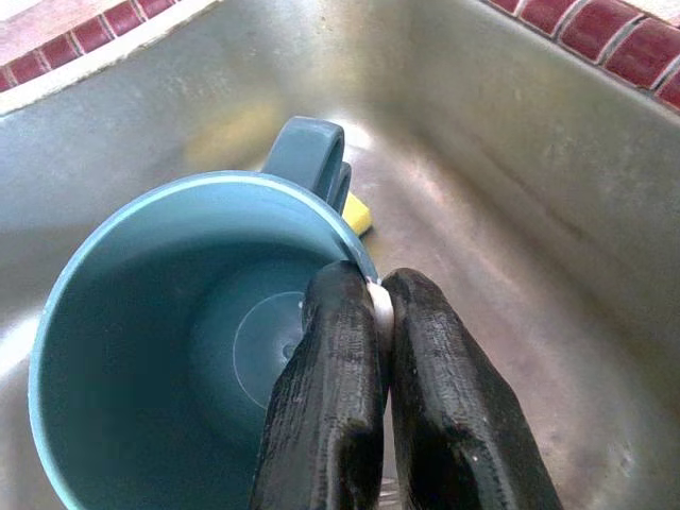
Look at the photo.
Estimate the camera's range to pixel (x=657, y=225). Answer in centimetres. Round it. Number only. 15
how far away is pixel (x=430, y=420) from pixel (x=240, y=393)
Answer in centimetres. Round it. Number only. 9
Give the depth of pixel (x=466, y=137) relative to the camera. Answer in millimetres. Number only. 240
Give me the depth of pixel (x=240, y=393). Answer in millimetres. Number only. 128
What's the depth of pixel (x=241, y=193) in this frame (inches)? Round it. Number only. 3
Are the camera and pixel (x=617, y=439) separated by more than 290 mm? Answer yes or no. No
